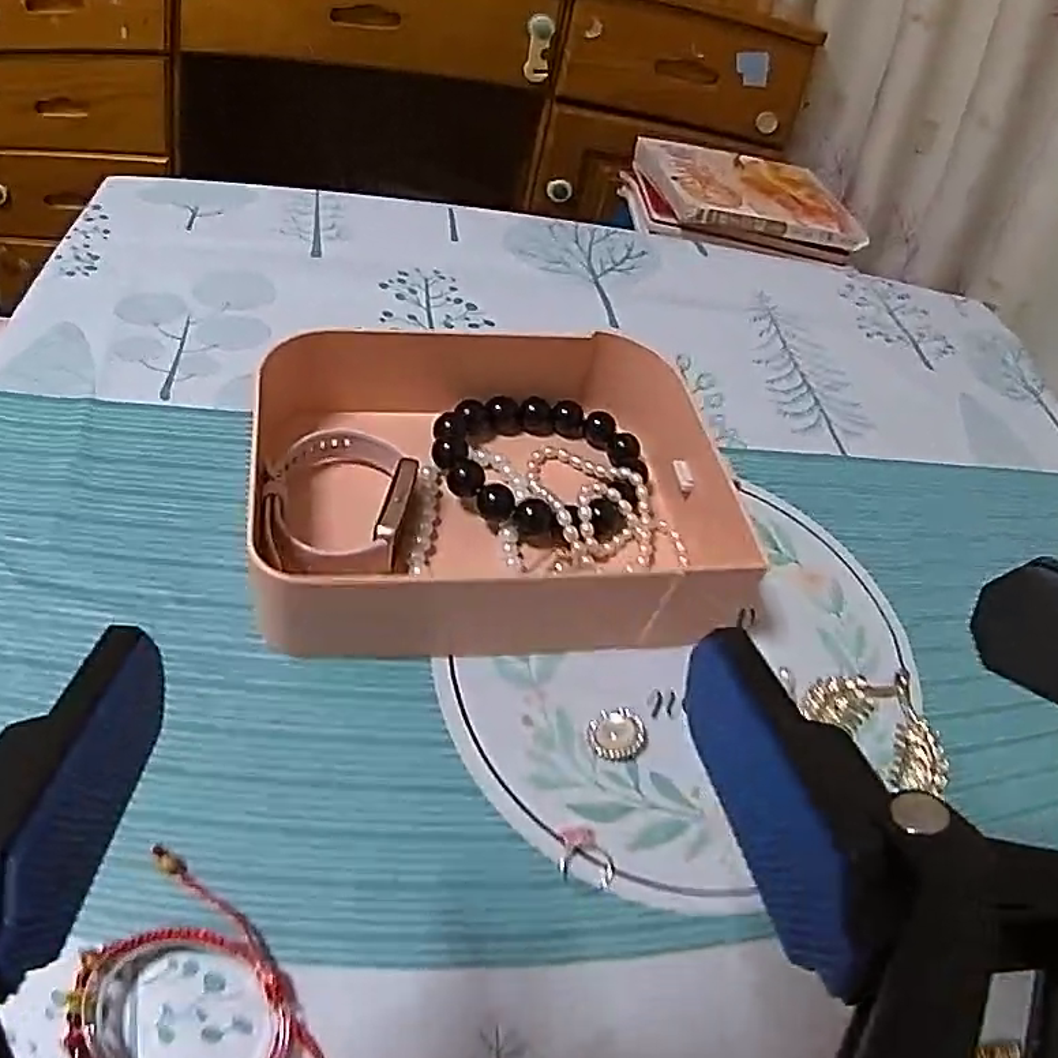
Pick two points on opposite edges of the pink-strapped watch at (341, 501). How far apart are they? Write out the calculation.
Actual size ≈ 7.0 cm
Edges: (261, 501), (435, 501)
Size in pixels = 435 - 261 = 174 px
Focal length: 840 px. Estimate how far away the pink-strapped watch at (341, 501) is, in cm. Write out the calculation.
Depth = focal length * actual size / size in pixels = 840 * 7.0 / 174 = 33.8 cm
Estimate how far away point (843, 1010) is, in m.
0.195
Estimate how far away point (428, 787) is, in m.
0.251
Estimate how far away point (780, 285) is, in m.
0.512
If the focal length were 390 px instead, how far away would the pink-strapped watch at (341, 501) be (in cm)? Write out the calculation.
Depth = focal length * actual size / size in pixels = 390 * 7.0 / 174 = 15.7 cm
